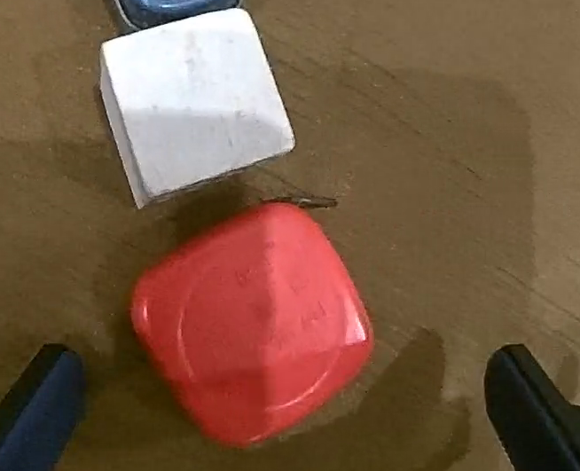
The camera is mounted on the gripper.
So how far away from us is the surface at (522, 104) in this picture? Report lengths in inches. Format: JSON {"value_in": 6.1}
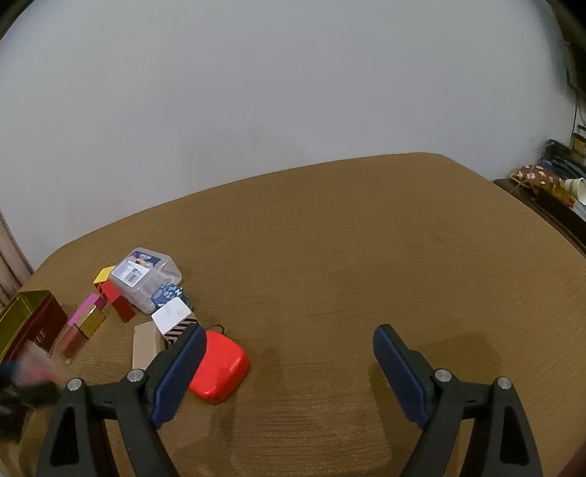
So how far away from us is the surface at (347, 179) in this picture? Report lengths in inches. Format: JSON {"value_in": 15.7}
